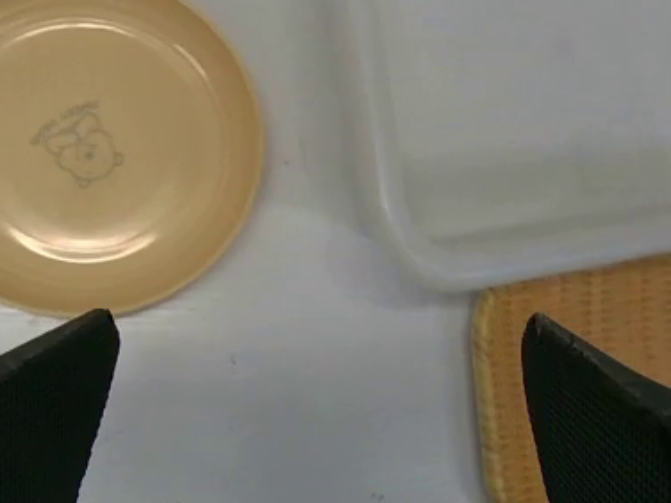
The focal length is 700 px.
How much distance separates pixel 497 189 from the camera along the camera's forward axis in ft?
1.541

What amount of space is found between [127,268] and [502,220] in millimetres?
242

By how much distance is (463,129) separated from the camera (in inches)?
18.42

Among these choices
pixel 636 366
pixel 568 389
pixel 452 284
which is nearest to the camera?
pixel 568 389

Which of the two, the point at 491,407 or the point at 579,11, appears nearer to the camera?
the point at 491,407

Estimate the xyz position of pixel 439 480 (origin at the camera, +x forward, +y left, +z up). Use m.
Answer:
(0.440, -0.065, -0.144)

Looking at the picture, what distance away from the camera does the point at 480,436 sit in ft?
1.417

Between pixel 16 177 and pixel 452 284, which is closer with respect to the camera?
pixel 452 284

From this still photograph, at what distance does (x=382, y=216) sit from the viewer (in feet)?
1.074

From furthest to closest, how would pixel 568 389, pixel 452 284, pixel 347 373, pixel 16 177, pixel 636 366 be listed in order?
pixel 636 366, pixel 347 373, pixel 16 177, pixel 452 284, pixel 568 389

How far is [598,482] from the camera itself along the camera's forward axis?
0.102 meters

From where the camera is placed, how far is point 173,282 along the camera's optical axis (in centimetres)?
39.9

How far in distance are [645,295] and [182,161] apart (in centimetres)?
32.4

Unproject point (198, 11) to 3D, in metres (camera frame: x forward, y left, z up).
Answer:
(0.429, 0.084, 0.147)

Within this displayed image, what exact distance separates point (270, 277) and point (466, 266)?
138mm

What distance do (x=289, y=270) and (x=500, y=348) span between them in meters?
0.142

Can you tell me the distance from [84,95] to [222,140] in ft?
0.270

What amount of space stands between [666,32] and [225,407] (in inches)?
16.52

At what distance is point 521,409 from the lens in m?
0.447

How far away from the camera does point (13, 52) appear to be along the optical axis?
39.7 centimetres

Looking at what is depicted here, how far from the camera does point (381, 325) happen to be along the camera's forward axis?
17.31 inches

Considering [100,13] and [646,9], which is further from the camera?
[646,9]

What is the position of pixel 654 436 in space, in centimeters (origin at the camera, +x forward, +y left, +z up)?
(8.4, -3.8, -2.2)
